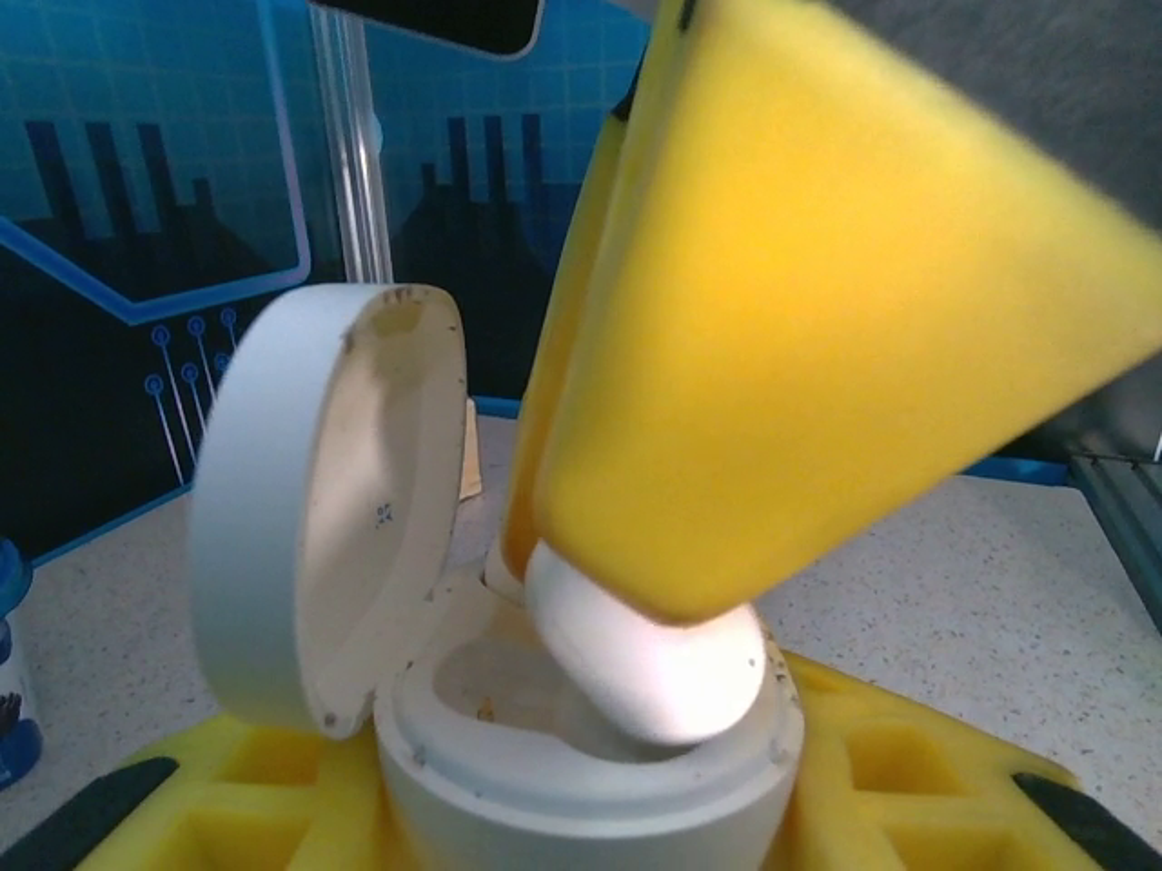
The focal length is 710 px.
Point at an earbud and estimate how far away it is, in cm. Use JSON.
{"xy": [672, 685], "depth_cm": 5.3}
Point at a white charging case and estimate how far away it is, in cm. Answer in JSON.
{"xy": [336, 621], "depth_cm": 5.8}
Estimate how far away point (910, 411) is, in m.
0.041
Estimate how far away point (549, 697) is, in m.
0.065
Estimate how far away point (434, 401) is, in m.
0.087
